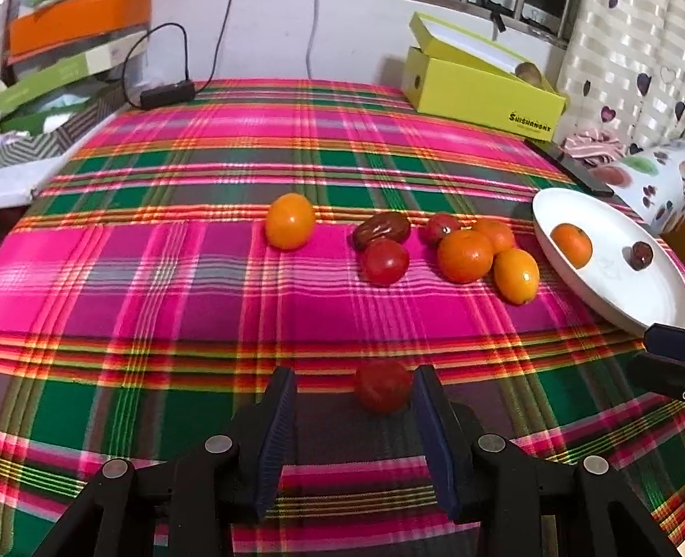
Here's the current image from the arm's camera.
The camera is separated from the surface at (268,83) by 0.567 m.
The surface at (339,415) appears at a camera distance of 0.157 m.
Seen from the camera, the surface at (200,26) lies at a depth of 0.574 m.
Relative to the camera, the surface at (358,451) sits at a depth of 0.145 m.
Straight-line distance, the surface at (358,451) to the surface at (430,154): 0.340 m.
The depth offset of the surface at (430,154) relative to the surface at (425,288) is 0.162 m.
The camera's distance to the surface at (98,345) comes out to 0.163 m.
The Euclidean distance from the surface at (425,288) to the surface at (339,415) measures 0.104 m.
